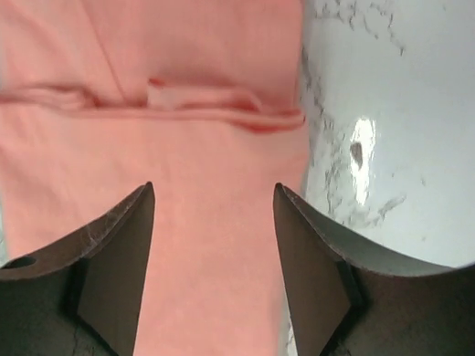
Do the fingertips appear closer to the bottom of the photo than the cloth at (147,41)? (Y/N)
Y.
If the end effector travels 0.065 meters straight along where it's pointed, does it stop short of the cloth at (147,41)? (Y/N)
Y.
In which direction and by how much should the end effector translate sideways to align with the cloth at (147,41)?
0.041 meters to the left.
